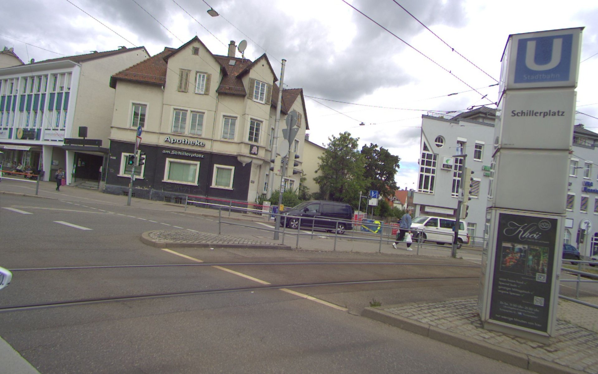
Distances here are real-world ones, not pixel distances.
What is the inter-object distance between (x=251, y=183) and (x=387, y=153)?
32.6 m

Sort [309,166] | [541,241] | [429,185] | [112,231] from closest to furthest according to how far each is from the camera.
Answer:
[541,241] < [112,231] < [429,185] < [309,166]

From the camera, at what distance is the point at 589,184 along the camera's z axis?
3028cm

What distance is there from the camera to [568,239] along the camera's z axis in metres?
3.63

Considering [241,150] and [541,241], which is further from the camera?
[241,150]

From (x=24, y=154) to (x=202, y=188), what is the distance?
20049mm

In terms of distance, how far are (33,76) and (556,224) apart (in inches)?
1569

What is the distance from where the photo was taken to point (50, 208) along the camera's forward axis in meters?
10.9

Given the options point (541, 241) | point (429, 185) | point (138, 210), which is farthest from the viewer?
point (429, 185)

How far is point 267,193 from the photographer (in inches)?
999

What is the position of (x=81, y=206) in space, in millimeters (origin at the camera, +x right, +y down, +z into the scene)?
(-9450, 471, 13244)

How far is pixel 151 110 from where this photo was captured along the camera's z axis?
2415cm

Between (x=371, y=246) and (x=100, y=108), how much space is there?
2841 cm

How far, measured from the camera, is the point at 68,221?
869cm

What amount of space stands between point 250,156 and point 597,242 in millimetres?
35246

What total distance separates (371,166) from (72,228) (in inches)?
1887

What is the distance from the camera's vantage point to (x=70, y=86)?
2617 cm

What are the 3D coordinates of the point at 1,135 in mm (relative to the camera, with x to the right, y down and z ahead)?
(-29906, -5812, 30758)

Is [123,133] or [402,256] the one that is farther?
[123,133]

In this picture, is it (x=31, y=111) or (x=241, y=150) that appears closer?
(x=241, y=150)

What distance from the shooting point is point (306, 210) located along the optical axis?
1780cm

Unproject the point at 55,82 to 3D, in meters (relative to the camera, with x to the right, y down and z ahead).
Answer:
(-22.27, -9.88, 27.97)

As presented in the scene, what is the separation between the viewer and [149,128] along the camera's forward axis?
24133 millimetres
